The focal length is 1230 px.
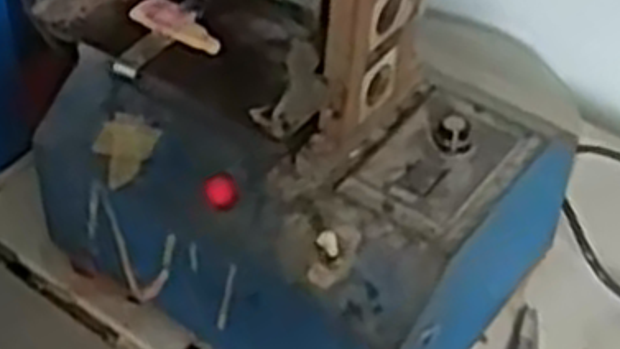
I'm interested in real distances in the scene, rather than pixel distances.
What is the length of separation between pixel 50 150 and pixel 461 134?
0.230 m

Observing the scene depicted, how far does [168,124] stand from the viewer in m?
0.660

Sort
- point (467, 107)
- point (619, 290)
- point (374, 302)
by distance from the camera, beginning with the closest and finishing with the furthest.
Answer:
point (374, 302) < point (467, 107) < point (619, 290)

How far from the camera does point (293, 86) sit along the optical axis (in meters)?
0.591

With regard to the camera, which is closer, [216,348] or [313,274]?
[313,274]

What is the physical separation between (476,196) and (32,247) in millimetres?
300

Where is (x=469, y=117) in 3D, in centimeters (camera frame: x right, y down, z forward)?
(8.4, -3.0, 65.1)

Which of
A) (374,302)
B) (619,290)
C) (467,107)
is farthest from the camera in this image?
(619,290)

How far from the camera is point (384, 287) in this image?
59.6 centimetres

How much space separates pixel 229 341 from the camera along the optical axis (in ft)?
2.237

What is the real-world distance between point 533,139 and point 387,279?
4.74 inches

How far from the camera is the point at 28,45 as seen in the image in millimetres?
765

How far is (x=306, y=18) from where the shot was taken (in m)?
0.611

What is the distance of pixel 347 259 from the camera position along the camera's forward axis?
0.606 m

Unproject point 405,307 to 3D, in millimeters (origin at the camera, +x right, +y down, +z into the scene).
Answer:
(45, 63, 592)

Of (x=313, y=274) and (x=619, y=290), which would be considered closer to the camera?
(x=313, y=274)

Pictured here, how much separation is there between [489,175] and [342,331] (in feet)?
0.357

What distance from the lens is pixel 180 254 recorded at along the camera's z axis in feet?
2.130

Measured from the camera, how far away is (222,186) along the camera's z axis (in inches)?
24.89

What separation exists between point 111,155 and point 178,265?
0.071 m

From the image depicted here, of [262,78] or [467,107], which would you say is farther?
[467,107]

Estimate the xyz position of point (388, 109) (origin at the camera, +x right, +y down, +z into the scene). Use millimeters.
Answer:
(42, -35, 657)

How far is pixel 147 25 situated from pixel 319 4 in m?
0.093
